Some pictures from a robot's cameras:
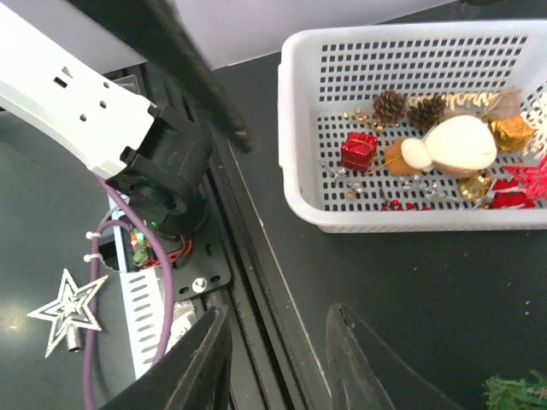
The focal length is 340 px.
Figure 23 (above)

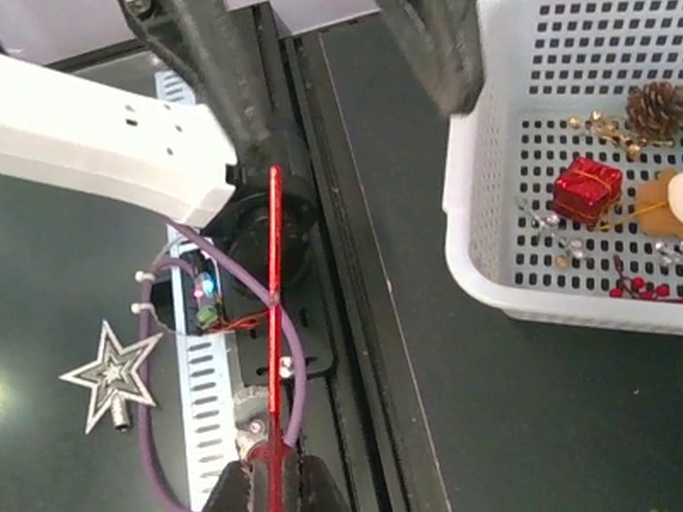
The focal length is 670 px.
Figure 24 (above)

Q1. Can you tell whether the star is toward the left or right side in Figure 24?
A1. left

